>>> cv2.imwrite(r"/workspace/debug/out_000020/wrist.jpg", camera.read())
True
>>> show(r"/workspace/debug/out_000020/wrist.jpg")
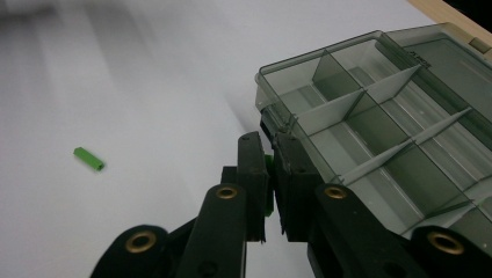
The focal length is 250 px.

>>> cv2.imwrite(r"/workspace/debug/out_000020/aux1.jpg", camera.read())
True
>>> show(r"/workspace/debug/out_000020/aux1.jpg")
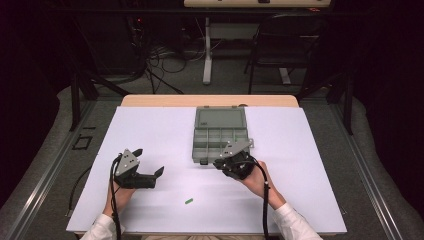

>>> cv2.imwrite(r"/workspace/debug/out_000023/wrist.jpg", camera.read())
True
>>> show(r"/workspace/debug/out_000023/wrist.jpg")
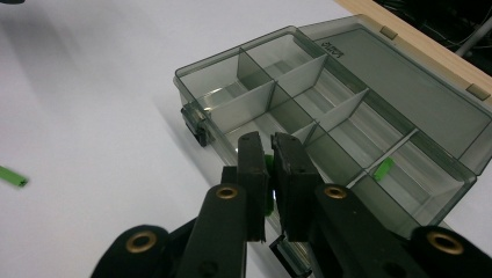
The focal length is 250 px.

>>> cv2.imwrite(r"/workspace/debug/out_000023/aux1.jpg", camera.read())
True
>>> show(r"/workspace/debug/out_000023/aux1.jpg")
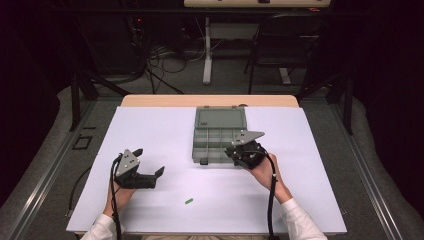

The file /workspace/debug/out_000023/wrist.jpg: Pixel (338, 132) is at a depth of 232 mm.
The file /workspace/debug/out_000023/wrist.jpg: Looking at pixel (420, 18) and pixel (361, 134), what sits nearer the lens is pixel (361, 134).
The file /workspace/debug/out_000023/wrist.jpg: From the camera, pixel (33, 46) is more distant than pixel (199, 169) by 53 mm.
